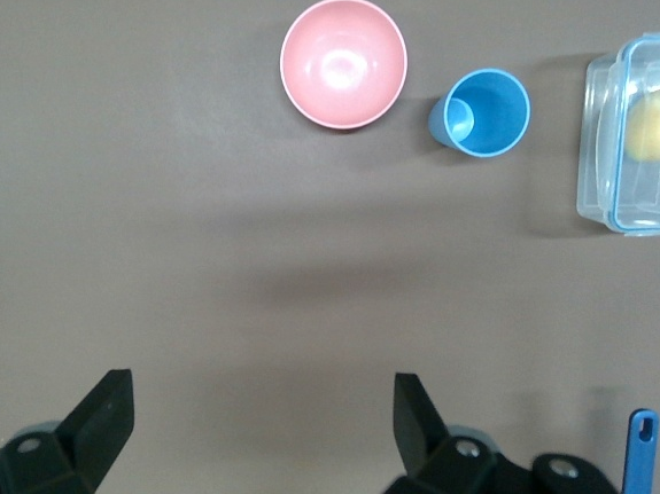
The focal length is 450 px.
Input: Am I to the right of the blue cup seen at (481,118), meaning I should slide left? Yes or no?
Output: No
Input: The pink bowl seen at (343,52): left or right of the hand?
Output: Right, judging by the image.
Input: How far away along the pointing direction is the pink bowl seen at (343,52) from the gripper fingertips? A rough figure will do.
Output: About 37 cm.
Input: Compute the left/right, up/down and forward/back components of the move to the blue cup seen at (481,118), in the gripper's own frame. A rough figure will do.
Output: It's 23 cm right, 14 cm up and 36 cm forward.
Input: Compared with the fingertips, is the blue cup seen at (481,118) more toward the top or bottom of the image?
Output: The blue cup seen at (481,118) is nearer the top of the image than the fingertips.
